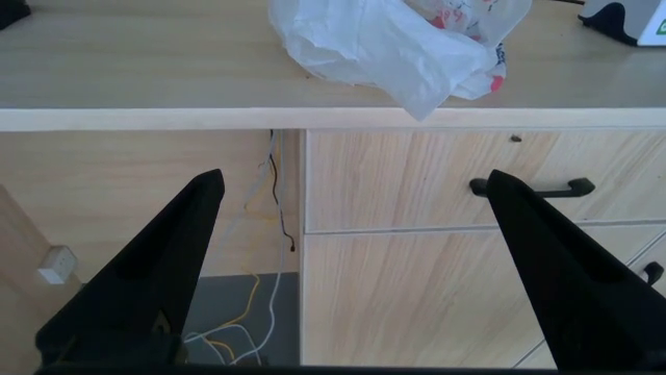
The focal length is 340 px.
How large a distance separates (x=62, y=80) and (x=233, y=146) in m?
0.565

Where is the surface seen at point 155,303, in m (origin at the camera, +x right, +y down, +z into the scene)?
(-0.042, 0.025, 0.079)

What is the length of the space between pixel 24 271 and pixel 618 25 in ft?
4.475

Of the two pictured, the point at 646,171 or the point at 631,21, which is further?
the point at 631,21

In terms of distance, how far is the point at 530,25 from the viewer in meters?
0.459

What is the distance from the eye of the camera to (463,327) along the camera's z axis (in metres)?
0.573

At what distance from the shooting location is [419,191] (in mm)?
343

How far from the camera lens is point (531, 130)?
304 millimetres

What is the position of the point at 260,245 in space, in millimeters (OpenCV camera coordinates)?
(-241, 163, 1112)

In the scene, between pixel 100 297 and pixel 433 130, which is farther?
pixel 433 130

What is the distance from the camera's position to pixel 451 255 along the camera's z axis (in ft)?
1.393

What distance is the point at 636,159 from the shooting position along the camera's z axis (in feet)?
1.129

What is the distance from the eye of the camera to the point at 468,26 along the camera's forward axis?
14.08 inches

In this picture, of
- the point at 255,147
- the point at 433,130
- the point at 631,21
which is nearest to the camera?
the point at 433,130

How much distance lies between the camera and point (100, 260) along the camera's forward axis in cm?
110.0

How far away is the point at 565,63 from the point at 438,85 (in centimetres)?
26.2

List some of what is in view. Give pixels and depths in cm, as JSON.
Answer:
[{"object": "bag", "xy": [395, 42], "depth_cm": 20.2}]

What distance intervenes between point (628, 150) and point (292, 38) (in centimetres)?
33.9
